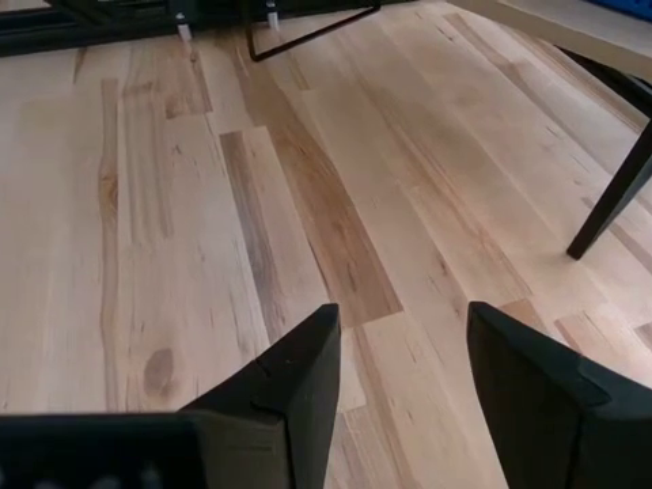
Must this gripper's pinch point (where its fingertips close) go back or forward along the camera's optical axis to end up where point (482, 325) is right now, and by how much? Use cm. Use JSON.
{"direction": "back", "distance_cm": 1.7}

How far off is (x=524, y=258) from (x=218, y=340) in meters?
0.22

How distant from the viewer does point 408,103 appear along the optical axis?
44.0 cm

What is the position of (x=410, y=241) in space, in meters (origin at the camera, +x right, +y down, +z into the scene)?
(0.064, -0.002, 0.325)

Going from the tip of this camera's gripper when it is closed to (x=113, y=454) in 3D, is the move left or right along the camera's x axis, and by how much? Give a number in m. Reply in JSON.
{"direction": "left", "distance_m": 0.038}

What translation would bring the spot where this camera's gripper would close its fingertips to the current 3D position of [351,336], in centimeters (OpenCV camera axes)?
(-0.5, 3.8, 17.0)

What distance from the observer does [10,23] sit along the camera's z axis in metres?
0.54

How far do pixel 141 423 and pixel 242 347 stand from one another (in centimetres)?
24.8

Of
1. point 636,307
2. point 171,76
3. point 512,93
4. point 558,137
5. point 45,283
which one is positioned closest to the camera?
point 636,307

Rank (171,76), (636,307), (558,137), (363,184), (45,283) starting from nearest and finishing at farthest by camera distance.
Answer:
(636,307) < (45,283) < (363,184) < (558,137) < (171,76)

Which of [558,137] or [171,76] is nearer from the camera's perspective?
[558,137]

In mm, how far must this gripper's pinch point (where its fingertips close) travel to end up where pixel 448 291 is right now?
197

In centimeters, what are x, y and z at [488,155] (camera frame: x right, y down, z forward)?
(14.6, -8.0, 38.5)

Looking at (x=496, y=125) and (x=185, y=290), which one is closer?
(x=185, y=290)

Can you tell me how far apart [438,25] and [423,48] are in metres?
0.07

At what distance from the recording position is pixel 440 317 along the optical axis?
282 mm

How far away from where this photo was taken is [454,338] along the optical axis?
0.27 metres

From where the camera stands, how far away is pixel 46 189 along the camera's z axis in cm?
38.0

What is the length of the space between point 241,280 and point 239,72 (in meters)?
0.28

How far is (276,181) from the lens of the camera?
37.4cm

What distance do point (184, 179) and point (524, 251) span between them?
0.28 m

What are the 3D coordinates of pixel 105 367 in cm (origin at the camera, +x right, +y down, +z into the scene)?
(-13.0, 7.3, 27.4)

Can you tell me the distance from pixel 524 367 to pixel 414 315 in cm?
21.5

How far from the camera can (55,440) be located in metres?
0.04

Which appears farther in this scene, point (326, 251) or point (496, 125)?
point (496, 125)

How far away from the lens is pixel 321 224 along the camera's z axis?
1.117 feet

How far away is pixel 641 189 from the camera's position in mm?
348
